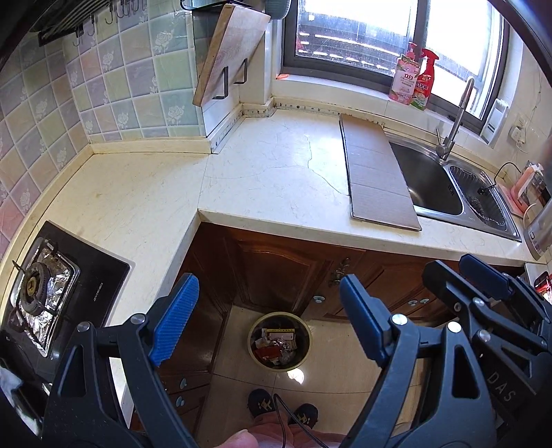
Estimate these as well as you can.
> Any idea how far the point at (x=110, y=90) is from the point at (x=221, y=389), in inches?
approximately 47.2 in
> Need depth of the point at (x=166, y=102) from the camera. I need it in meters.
approximately 0.418 m
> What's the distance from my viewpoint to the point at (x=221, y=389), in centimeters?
approximately 71.1 cm
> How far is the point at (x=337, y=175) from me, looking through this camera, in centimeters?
approximately 47.7 cm
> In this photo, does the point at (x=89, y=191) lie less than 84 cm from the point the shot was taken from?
yes
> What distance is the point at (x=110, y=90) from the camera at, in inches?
approximately 14.8 in
